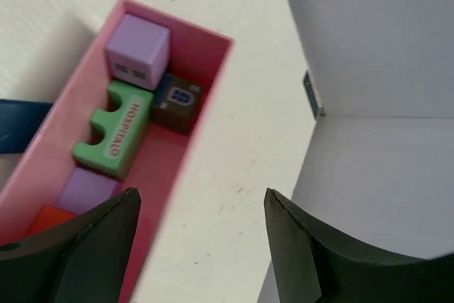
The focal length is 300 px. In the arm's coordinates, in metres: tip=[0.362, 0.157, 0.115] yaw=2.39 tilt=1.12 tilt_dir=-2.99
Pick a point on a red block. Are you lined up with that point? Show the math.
Red block: pixel (45, 220)
Going straight down, the gripper lands at: (117, 180)
Gap right in the image ≈ -0.045 m
Gap up in the image ≈ -0.018 m
Image right, in the arm's axes = (cos(yaw), sin(yaw)) = (cos(2.39), sin(2.39)) = (-0.731, 0.683)
Image up, in the arm's axes = (-sin(yaw), cos(yaw)) = (-0.683, -0.731)
Move = gap right · image right + gap up · image up = -0.045 · (-0.731, 0.683) + (-0.018) · (-0.683, -0.731) = (0.045, -0.018) m
Target = tip + move = (0.362, 0.157) + (0.045, -0.018) = (0.407, 0.139) m
Distance to move = √(0.045² + (-0.018)²) = 0.048 m
Lined up (within 0.02 m)? 0.048 ≥ 0.02, so no
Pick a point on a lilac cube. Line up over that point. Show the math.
Lilac cube: pixel (137, 44)
Going straight down, the gripper lands at: (117, 180)
Gap right in the image ≈ 0.003 m
Gap up in the image ≈ 0.083 m
Image right, in the arm's axes = (cos(yaw), sin(yaw)) = (cos(2.39), sin(2.39)) = (-0.731, 0.683)
Image up, in the arm's axes = (-sin(yaw), cos(yaw)) = (-0.683, -0.731)
Move = gap right · image right + gap up · image up = 0.003 · (-0.731, 0.683) + 0.083 · (-0.683, -0.731) = (-0.059, -0.059) m
Target = tip + move = (0.362, 0.157) + (-0.059, -0.059) = (0.303, 0.098) m
Distance to move = √((-0.059)² + (-0.059)²) = 0.083 m
Lined up before the move (within 0.02 m)? 0.083 ≥ 0.02, so no
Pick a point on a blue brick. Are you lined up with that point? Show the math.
Blue brick: pixel (7, 121)
Going straight down, the gripper lands at: (117, 180)
Gap right in the image ≈ -0.054 m
Gap up in the image ≈ 0.037 m
Image right, in the arm's axes = (cos(yaw), sin(yaw)) = (cos(2.39), sin(2.39)) = (-0.731, 0.683)
Image up, in the arm's axes = (-sin(yaw), cos(yaw)) = (-0.683, -0.731)
Move = gap right · image right + gap up · image up = -0.054 · (-0.731, 0.683) + 0.037 · (-0.683, -0.731) = (0.014, -0.064) m
Target = tip + move = (0.362, 0.157) + (0.014, -0.064) = (0.376, 0.093) m
Distance to move = √(0.014² + (-0.064)²) = 0.066 m
Lined up (within 0.02 m)? 0.066 ≥ 0.02, so no
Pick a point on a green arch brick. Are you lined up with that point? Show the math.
Green arch brick: pixel (116, 128)
Going straight down, the gripper lands at: (117, 180)
Gap right in the image ≈ -0.004 m
Gap up in the image ≈ 0.033 m
Image right, in the arm's axes = (cos(yaw), sin(yaw)) = (cos(2.39), sin(2.39)) = (-0.731, 0.683)
Image up, in the arm's axes = (-sin(yaw), cos(yaw)) = (-0.683, -0.731)
Move = gap right · image right + gap up · image up = -0.004 · (-0.731, 0.683) + 0.033 · (-0.683, -0.731) = (-0.020, -0.027) m
Target = tip + move = (0.362, 0.157) + (-0.020, -0.027) = (0.342, 0.130) m
Distance to move = √((-0.020)² + (-0.027)²) = 0.034 m
Lined up (within 0.02 m)? 0.034 ≥ 0.02, so no
